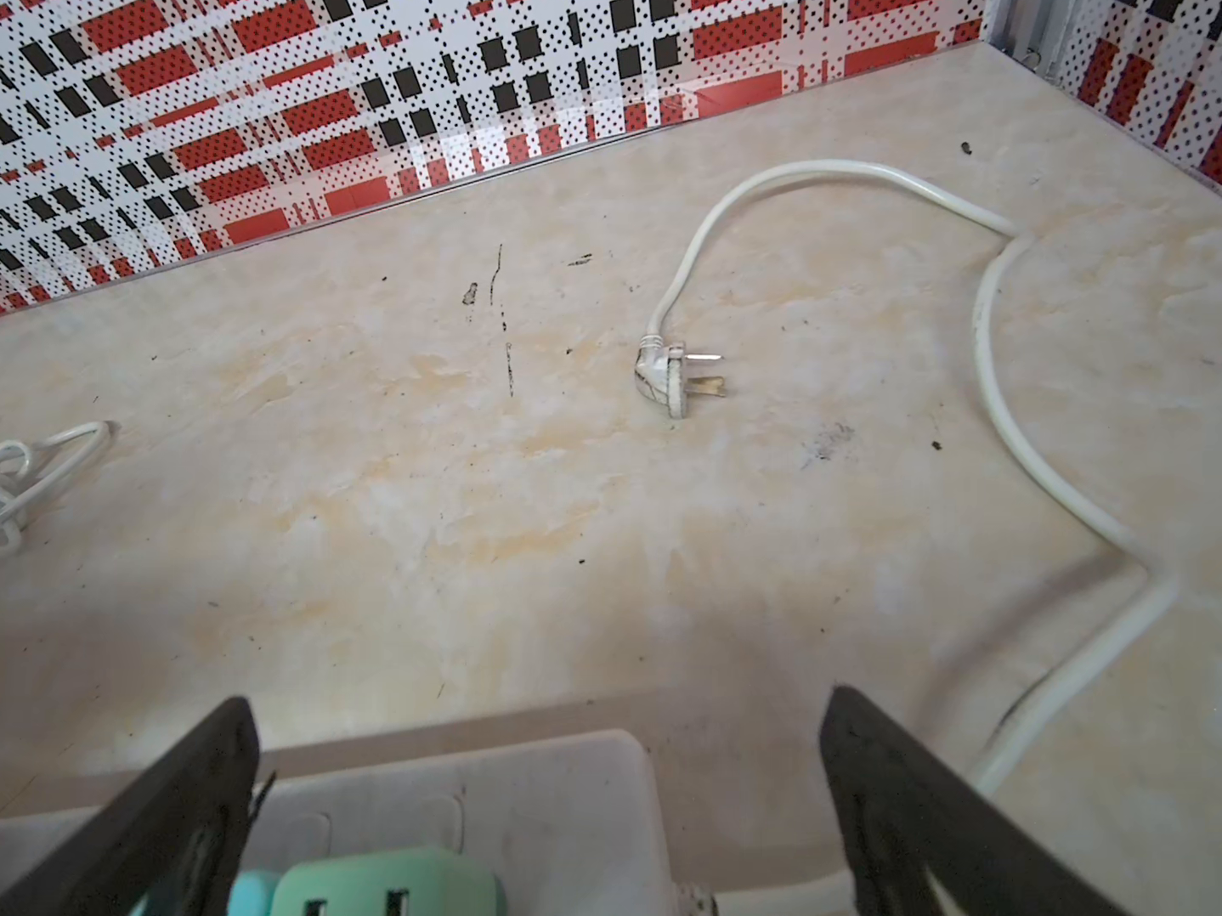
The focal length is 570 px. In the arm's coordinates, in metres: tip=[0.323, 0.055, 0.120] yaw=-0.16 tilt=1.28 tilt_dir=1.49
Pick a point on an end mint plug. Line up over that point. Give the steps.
End mint plug: pixel (387, 891)
Going straight down, the gripper lands at: (628, 871)
Error right in the picture ≈ -0.042 m
Error up in the picture ≈ -0.013 m
Picture right, in the arm's axes = (cos(yaw), sin(yaw)) = (cos(-0.16), sin(-0.16)) = (0.987, -0.159)
Picture up, in the arm's axes = (-sin(yaw), cos(yaw)) = (0.159, 0.987)
Move = error right * picture right + error up * picture up = -0.042 * (0.987, -0.159) + (-0.013) * (0.159, 0.987) = (-0.044, -0.006) m
Goal = tip + move = (0.323, 0.055) + (-0.044, -0.006) = (0.279, 0.049) m
Distance to move = sqrt((-0.044)^2 + (-0.006)^2) = 0.044 m
Already lined up (within 0.02 m)? 0.044 >= 0.02, so no
